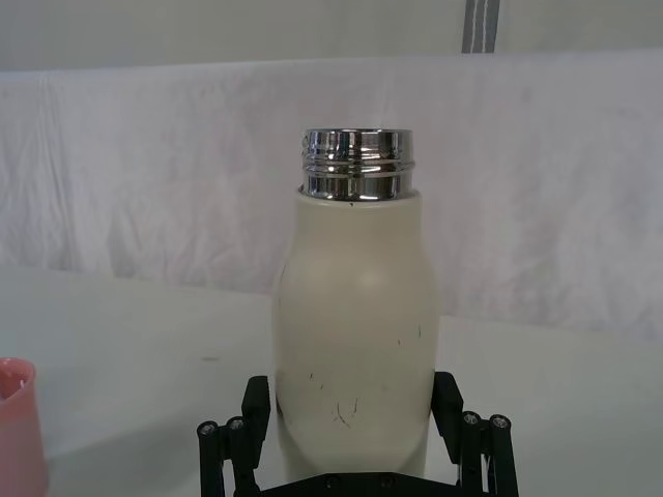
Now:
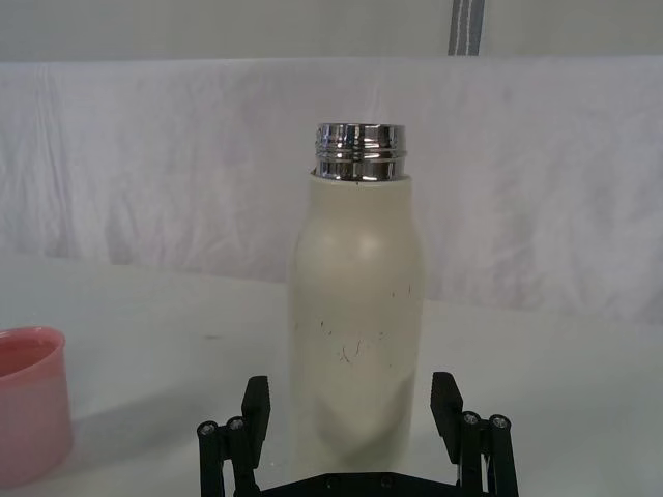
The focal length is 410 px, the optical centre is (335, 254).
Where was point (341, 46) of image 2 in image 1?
[349, 47]
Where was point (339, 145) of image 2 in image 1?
[330, 156]
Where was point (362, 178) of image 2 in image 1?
[359, 197]
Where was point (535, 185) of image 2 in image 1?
[558, 191]
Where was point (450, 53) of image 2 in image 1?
[463, 51]
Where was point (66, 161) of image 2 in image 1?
[68, 170]
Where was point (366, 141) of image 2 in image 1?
[363, 151]
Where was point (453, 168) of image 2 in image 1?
[469, 173]
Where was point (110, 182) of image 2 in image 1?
[111, 192]
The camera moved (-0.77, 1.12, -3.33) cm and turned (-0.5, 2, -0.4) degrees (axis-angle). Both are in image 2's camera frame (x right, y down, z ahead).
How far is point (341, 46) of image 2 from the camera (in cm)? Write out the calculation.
Same point in image 1: (349, 47)
Lens distortion: small
Without the rotation = (349, 47) rotated by (0.5, -2, 0.4) degrees = (336, 43)
Shift in x = 336 - 341 = -5 px, too small to triangulate
Estimated depth: about 75.2 cm
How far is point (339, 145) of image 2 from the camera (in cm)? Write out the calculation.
Same point in image 1: (330, 156)
Lens distortion: small
Without the rotation = (330, 156) rotated by (0.5, -2, 0.4) degrees = (316, 152)
Shift in x = 316 - 339 = -23 px
Pixels from centre = 316 - 335 = -19 px
Depth = (focal length * move right - pixels from centre * move ahead) / shift = (410 * (-0.77) - (-19) * (-3.33)) / (-23) = (-315.7 - 63.27) / (-23) = -378.97 / (-23) = 16.5 cm
